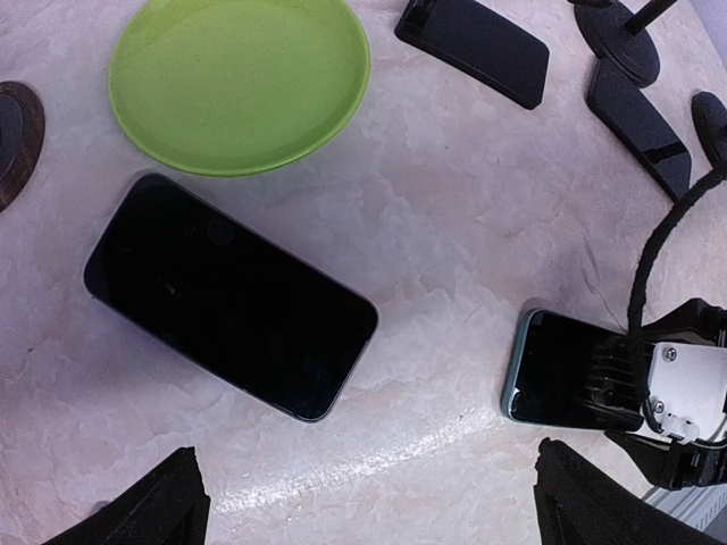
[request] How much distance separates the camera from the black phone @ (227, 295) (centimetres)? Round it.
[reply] around 19 centimetres
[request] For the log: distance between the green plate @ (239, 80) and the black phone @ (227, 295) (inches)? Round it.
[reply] around 5 inches
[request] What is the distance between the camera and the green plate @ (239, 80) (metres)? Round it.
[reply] around 0.20 metres
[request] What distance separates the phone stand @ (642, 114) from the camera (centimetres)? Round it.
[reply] around 28 centimetres
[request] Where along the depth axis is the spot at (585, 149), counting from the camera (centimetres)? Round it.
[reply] around 27 centimetres
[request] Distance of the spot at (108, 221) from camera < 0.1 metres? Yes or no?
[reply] no
